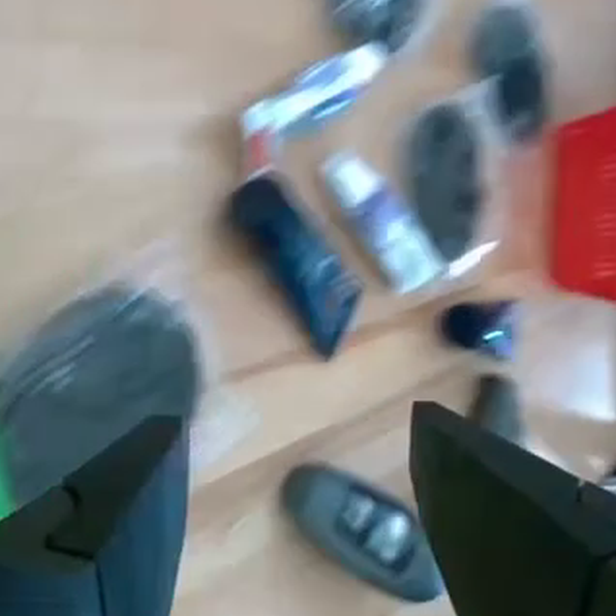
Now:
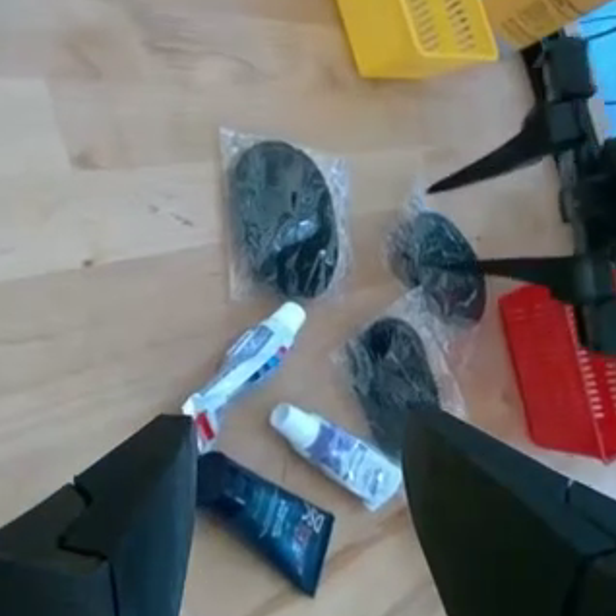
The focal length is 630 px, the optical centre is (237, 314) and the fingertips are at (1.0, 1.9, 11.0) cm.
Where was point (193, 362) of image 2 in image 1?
[263, 79]
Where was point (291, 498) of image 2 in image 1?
[330, 254]
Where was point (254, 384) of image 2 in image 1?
[316, 120]
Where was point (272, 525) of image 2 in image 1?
[308, 273]
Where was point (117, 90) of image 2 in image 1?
out of view
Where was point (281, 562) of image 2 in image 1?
[308, 314]
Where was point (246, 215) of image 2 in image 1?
out of view
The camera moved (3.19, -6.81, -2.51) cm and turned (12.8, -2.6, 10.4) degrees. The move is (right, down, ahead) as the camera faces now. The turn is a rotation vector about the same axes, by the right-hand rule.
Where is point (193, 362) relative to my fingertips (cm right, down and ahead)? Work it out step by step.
In image 1: (263, 79)
Lens distortion: small
With the camera's turn undone = (263, 79) rotated by (-12.8, 2.6, -10.4) degrees = (261, 225)
Parallax in y = 225 - 362 = -137 px
Pixels from centre = 225 - 314 = -89 px
Depth = (focal length * move down - pixels from centre * move ahead) / parallax = (630 * (-6.81) - (-89) * (-2.51)) / (-137) = (-4290.3 - 223.39) / (-137) = -4513.69 / (-137) = 32.9 cm
Right of the camera = (x - centre x) * depth / focal length = (193 - 237) * 32.9 / 630 = -2.3 cm
Down from the camera = (y - centre y) * depth / focal length = (362 - 314) * 32.9 / 630 = 2.5 cm
Offset = (right, down, depth) - fingertips = (-2.3, 2.5, 32.9) - (1.0, 1.9, 11.0) = (-3.3, 0.6, 21.9) cm
Between the fingers? no
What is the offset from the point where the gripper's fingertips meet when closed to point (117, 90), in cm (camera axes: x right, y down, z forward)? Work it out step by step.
In image 1: out of view, so can't triangulate
Depth by eye ≈ 32.7 cm
Right of the camera = (x - centre x) * depth / focal length = (117 - 237) * 32.7 / 630 = -6.2 cm
Down from the camera = (y - centre y) * depth / focal length = (90 - 314) * 32.7 / 630 = -11.6 cm
Offset = (right, down, depth) - fingertips = (-6.2, -11.6, 32.7) - (1.0, 1.9, 11.0) = (-7.2, -13.5, 21.7) cm
Between the fingers? no
